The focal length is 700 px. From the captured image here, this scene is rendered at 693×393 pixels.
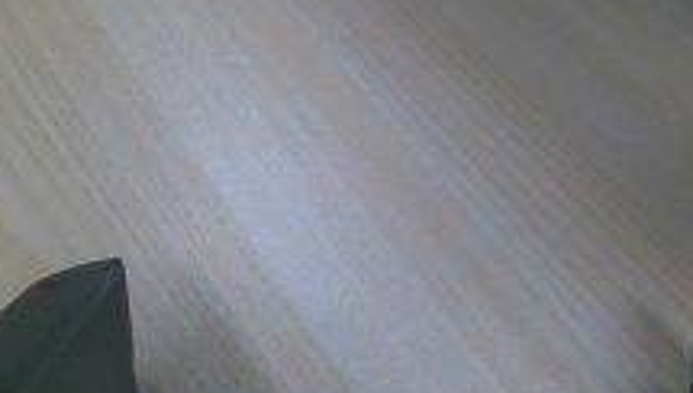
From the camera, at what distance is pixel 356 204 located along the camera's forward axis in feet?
0.38

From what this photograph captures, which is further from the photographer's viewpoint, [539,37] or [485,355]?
[539,37]

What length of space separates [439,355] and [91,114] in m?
0.08

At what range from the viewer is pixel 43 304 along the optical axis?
0.07m

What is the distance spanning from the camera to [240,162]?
0.401 feet

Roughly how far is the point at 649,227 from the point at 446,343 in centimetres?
4.0

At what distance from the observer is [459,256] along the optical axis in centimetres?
11.1

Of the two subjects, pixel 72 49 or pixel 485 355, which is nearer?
pixel 485 355

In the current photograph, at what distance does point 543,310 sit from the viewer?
0.11m

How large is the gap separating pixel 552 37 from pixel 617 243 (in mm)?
45

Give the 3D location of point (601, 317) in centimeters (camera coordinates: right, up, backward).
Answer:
(3.9, -1.8, -10.5)

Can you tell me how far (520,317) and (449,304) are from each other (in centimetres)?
1.1

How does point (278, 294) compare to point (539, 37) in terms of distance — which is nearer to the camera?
point (278, 294)

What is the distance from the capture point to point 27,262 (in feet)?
0.37

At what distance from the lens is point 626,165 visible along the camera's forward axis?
4.74 inches

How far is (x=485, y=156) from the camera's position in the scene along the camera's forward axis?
0.12 meters

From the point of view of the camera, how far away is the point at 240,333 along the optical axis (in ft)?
0.34

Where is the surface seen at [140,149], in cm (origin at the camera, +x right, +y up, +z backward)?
(-3.6, 0.8, -12.4)

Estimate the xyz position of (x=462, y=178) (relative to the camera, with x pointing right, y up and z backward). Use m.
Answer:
(0.020, 0.003, -0.120)

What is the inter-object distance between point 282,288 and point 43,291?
0.130ft

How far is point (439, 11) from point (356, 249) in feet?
0.18
